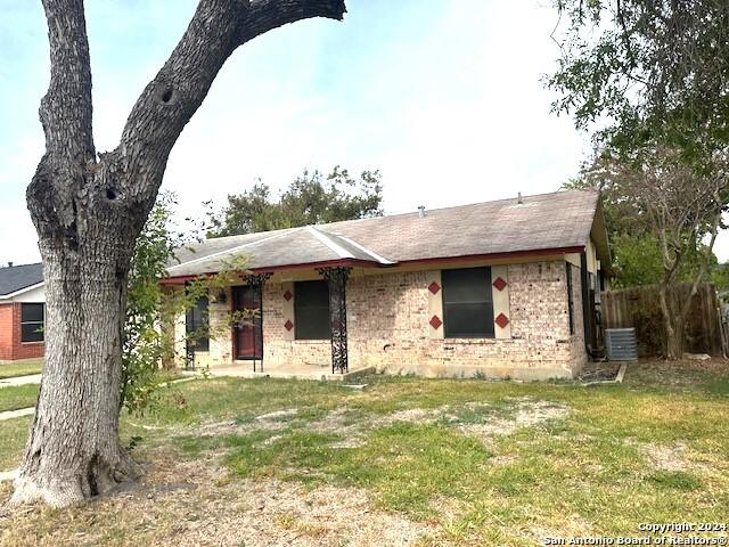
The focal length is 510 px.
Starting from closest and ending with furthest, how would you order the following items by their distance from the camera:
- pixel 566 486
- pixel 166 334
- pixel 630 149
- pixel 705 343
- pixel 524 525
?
pixel 524 525 → pixel 566 486 → pixel 166 334 → pixel 630 149 → pixel 705 343

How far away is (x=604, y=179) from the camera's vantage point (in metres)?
15.2

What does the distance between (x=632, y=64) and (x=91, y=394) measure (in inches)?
300

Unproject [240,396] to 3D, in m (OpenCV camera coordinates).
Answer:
(-2.19, 2.17, 9.09)

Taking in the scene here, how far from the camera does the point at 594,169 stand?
15.1m

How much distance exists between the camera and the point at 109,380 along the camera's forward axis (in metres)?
4.32

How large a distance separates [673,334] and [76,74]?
41.9ft

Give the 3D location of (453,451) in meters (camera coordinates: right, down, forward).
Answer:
(0.88, 1.75, 5.04)

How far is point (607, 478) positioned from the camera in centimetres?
419

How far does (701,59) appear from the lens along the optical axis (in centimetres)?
613

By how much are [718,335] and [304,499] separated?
12.3 meters

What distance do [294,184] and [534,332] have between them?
2740cm

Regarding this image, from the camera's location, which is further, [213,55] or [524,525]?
[213,55]

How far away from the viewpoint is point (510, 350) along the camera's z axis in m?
10.6

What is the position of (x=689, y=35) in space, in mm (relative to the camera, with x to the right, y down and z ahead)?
(3923, -2865, 6188)

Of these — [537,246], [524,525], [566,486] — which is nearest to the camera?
[524,525]

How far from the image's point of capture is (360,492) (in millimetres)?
4082

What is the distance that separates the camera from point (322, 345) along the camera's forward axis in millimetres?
12609

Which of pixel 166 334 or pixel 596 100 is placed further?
pixel 596 100

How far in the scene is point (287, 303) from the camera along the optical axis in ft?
42.9

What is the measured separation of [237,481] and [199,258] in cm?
1188

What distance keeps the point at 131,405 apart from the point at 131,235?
5.63 feet

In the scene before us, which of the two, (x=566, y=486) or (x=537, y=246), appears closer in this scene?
(x=566, y=486)
